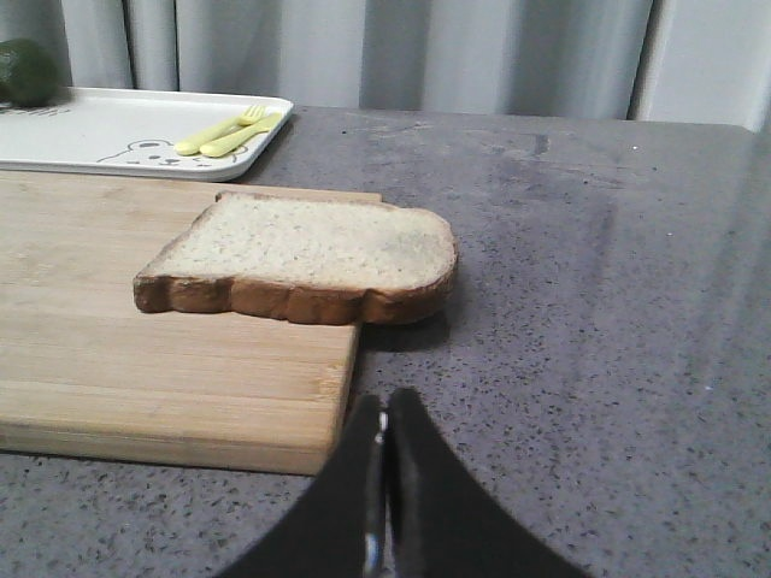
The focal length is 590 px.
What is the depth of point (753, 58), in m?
0.663
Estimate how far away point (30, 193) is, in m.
0.384
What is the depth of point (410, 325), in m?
0.295
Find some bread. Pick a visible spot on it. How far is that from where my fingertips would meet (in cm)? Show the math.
Where the fingertips would meet: pixel (396, 438), depth: about 11.7 cm
Bread: pixel (301, 255), depth: about 28.4 cm
Ahead = object depth - fingertip depth = 28.4 - 11.7 = 16.7 cm
Right of the fingertips: about -4.1 cm
Down from the fingertips: about -4.1 cm
Total distance = sqrt(ahead^2 + right^2 + down^2) = sqrt(16.7^2 + (-4.1)^2 + (-4.1)^2) = 17.7 cm
